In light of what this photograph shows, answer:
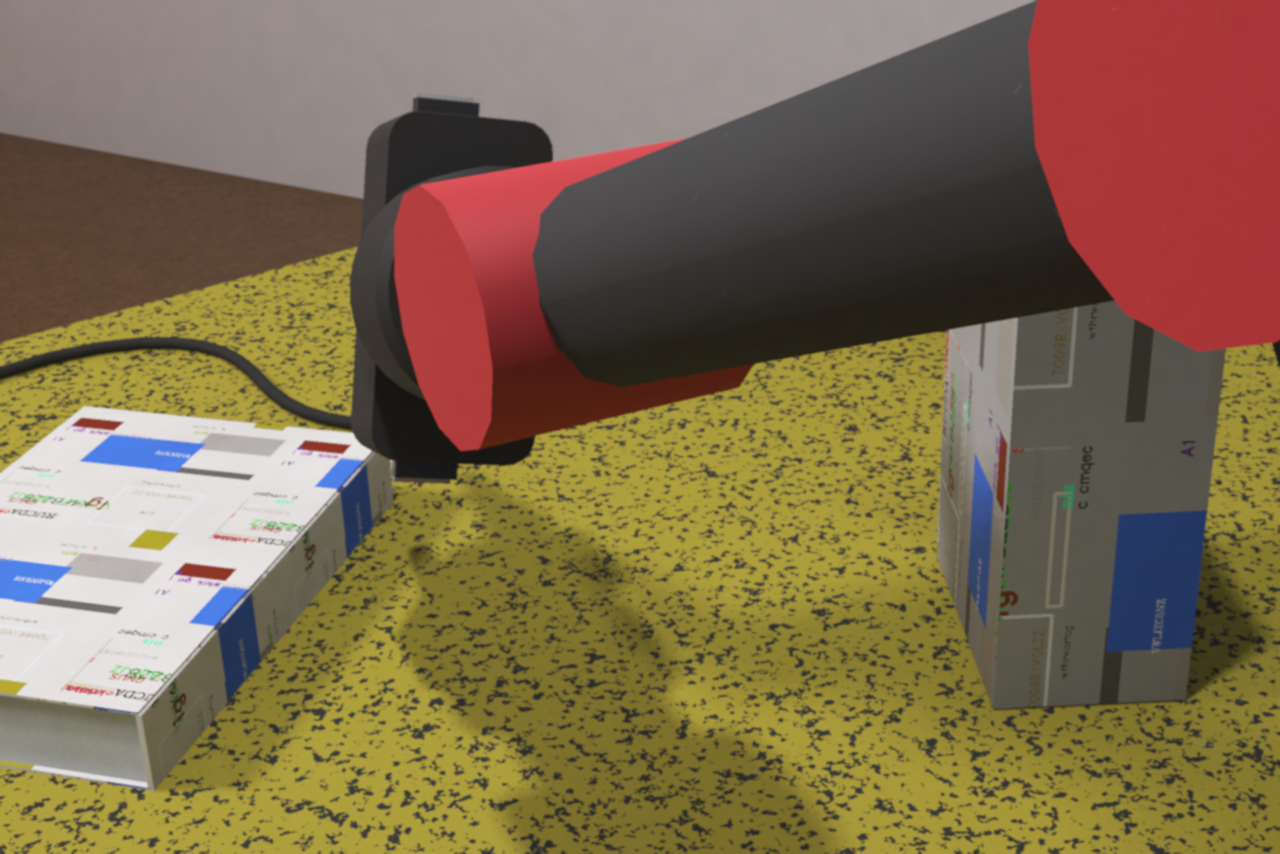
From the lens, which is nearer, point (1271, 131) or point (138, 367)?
point (1271, 131)

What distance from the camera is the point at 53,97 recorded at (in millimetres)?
4225

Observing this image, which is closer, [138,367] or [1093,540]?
[1093,540]

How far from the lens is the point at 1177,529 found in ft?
1.828

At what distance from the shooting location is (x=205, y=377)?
0.829 metres

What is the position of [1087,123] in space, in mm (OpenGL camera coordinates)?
(57, 39, -242)

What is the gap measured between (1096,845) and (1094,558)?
0.086 meters

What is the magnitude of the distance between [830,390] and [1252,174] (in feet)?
1.907

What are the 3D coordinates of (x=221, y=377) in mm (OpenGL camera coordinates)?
(-184, 22, -829)

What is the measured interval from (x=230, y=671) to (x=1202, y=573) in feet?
1.082

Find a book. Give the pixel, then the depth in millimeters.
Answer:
(160, 578), 615 millimeters

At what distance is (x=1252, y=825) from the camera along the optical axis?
528 millimetres

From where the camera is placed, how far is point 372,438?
544 millimetres

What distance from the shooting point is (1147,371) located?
534 mm

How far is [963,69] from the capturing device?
280 millimetres

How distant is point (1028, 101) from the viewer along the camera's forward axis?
0.263 metres

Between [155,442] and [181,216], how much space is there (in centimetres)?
320.1

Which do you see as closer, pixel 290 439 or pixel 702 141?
pixel 702 141
